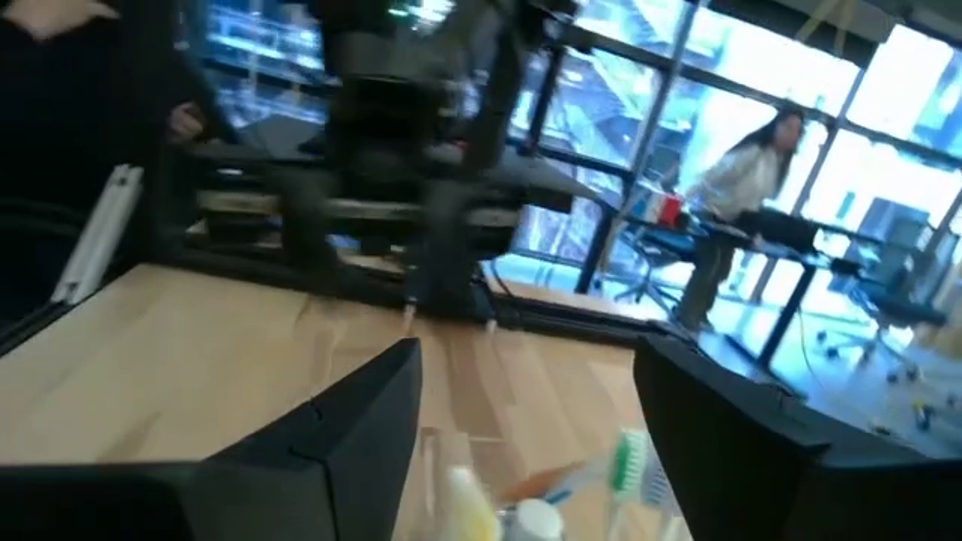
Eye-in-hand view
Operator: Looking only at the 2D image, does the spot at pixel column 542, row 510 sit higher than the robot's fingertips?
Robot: No.
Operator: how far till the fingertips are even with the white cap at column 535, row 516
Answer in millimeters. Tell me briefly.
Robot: About 71 mm, forward only.
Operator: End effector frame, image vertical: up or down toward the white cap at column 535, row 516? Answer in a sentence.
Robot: Go down.
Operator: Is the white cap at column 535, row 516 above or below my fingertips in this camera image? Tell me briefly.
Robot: In the camera image, the white cap at column 535, row 516 is below the fingertips.
